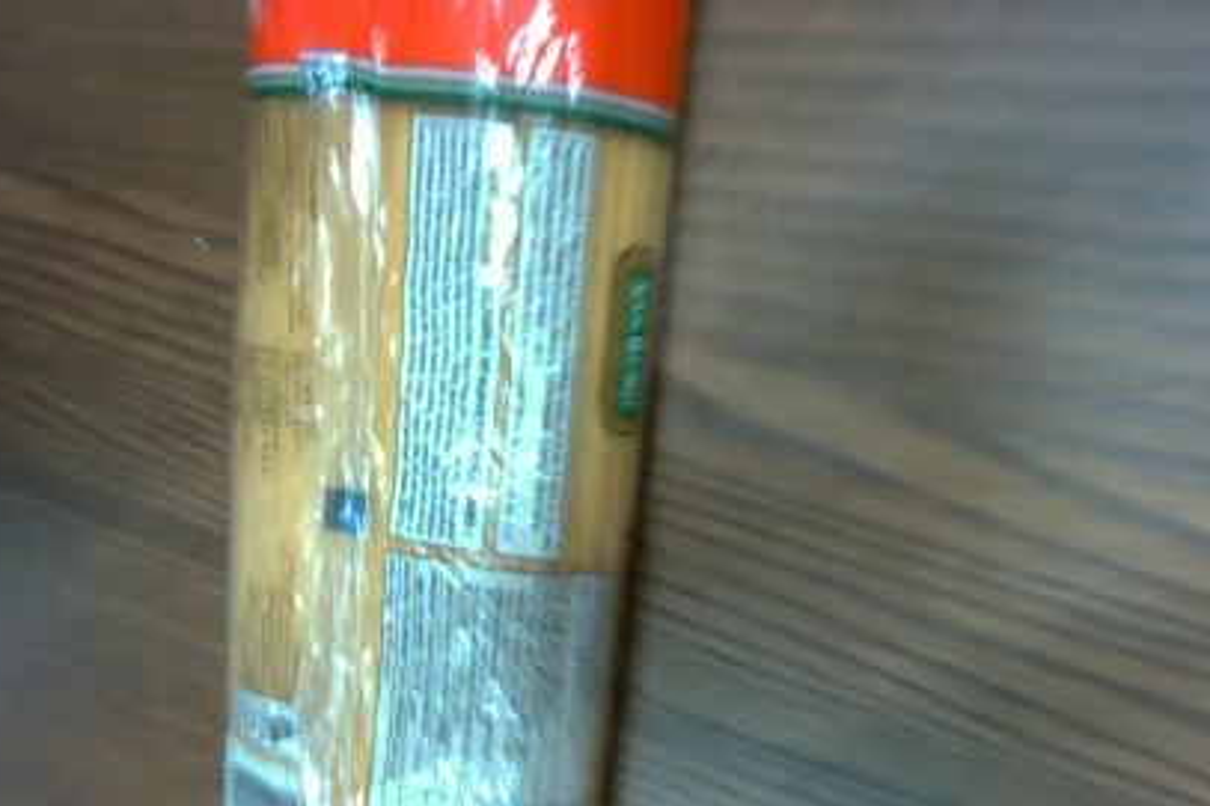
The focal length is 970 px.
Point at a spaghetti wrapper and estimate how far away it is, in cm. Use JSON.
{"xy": [465, 120], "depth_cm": 16.2}
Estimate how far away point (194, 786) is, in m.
0.246
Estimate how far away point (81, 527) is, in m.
0.243
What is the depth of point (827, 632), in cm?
19.4
